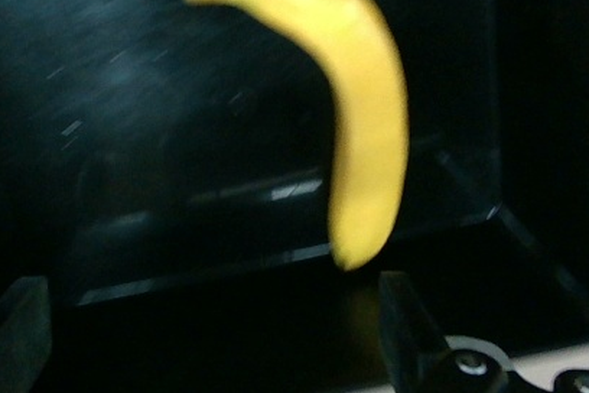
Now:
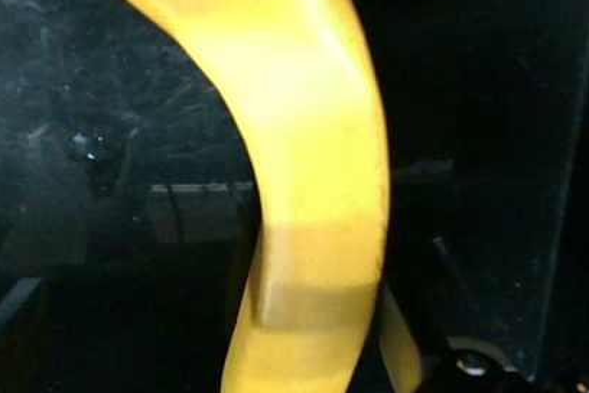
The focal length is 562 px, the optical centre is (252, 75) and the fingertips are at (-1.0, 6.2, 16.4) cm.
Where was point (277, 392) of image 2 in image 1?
[364, 204]
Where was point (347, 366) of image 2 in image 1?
[396, 186]
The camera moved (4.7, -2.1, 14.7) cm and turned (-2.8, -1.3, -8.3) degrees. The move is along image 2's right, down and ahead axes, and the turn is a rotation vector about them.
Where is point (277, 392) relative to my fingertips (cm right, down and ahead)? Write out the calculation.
In image 1: (364, 204)
Lens distortion: small
Corrected for the turn = (364, 204) rotated by (2.8, 1.3, 8.3) degrees = (358, 192)
Shift in y = 192 - 392 = -200 px
Pixels from centre = 192 - 75 = 117 px
Depth = (focal length * move down - pixels from centre * move ahead) / shift = (562 * (-2.1) - 117 * 14.7) / (-200) = (-1180.2 - 1719.9) / (-200) = -2900.1 / (-200) = 14.5 cm
Right of the camera = (x - centre x) * depth / focal length = (277 - 252) * 14.5 / 562 = 0.6 cm
Down from the camera = (y - centre y) * depth / focal length = (392 - 75) * 14.5 / 562 = 8.2 cm
From the fingertips = (right, down, depth) - fingertips = (0.6, 8.2, 14.5) - (-1.0, 6.2, 16.4) = (1.6, 2.0, -1.9) cm
Between the fingers? no
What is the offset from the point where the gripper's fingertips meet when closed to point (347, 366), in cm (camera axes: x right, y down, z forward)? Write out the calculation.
In image 1: (396, 186)
Lens distortion: small
Corrected for the turn = (396, 186) rotated by (2.8, 1.3, 8.3) degrees = (393, 179)
Shift in y = 179 - 366 = -187 px
Pixels from centre = 179 - 75 = 104 px
Depth = (focal length * move down - pixels from centre * move ahead) / shift = (562 * (-2.1) - 104 * 14.7) / (-187) = (-1180.2 - 1528.8) / (-187) = -2709 / (-187) = 14.5 cm
Right of the camera = (x - centre x) * depth / focal length = (347 - 252) * 14.5 / 562 = 2.5 cm
Down from the camera = (y - centre y) * depth / focal length = (366 - 75) * 14.5 / 562 = 7.5 cm
From the fingertips = (right, down, depth) - fingertips = (2.5, 7.5, 14.5) - (-1.0, 6.2, 16.4) = (3.5, 1.3, -1.9) cm
Between the fingers? maybe
